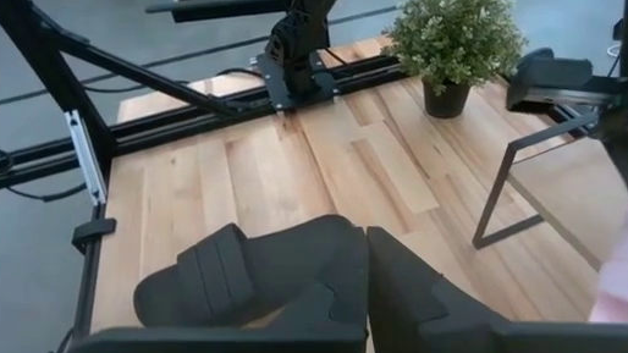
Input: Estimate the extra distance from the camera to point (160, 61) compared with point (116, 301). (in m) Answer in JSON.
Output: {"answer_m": 2.12}
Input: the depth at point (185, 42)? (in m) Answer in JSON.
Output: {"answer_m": 2.80}
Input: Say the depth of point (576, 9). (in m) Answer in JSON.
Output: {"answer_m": 2.56}
